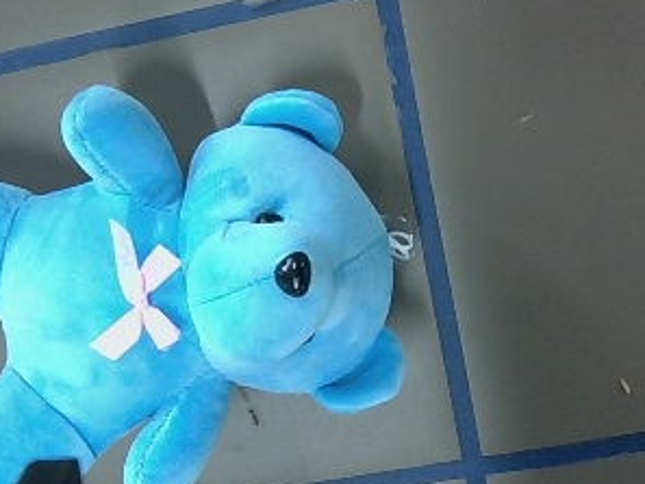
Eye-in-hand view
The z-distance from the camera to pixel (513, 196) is 45.8 centimetres.
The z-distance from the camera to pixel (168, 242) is 42.0 centimetres.
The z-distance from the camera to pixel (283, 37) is 45.5 centimetres.
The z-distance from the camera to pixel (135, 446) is 43.4 centimetres.
